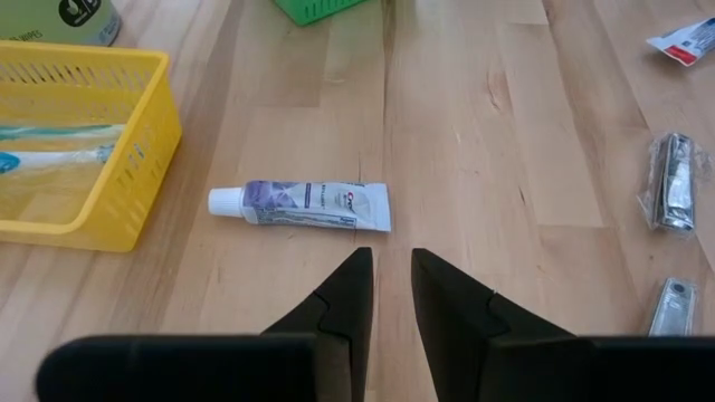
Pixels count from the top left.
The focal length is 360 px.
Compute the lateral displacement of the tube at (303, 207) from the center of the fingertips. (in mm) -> 42 millimeters to the left
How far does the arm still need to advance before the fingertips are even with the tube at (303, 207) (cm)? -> About 8.9 centimeters
